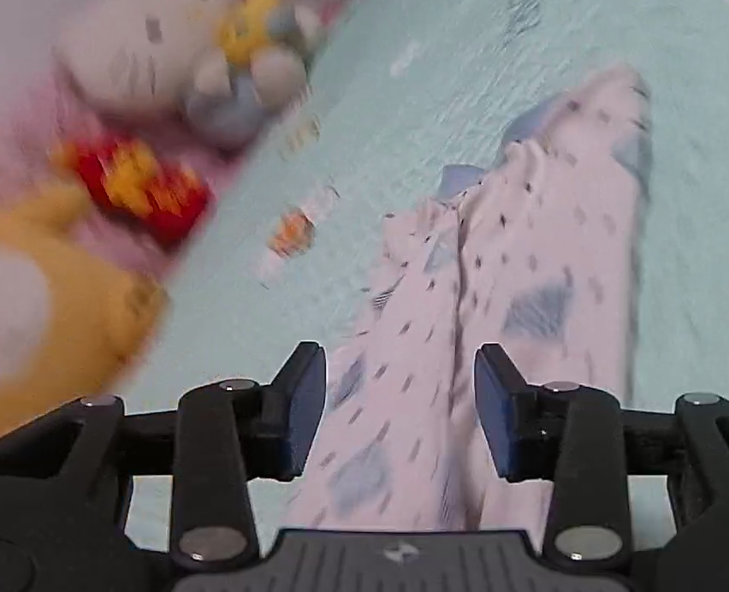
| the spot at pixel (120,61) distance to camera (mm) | 1230 |
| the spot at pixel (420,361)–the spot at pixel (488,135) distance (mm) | 185 |
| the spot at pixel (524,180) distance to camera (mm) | 291 |
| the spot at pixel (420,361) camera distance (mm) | 276 |
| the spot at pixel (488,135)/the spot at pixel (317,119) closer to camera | spot at pixel (488,135) |
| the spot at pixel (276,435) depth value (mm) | 94 |
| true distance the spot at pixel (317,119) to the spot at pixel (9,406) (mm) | 629 |
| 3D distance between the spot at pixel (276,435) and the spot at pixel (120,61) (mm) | 1347 |
